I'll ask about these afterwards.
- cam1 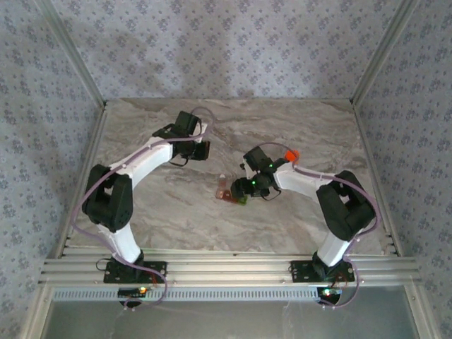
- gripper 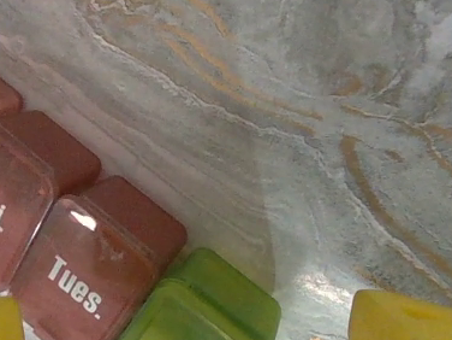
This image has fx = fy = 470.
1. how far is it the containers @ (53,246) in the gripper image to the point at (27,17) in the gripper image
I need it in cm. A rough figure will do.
approximately 6 cm
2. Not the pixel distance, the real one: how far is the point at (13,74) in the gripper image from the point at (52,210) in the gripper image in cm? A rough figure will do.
approximately 4 cm
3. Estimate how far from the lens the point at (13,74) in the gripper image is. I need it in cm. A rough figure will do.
approximately 12 cm
